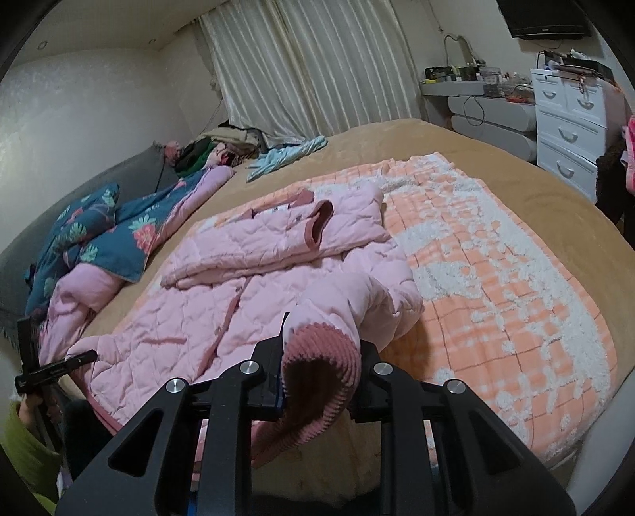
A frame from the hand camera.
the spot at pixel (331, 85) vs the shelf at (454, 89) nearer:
The shelf at (454, 89).
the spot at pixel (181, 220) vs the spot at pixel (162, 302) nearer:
The spot at pixel (162, 302).
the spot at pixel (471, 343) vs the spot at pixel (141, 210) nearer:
The spot at pixel (471, 343).
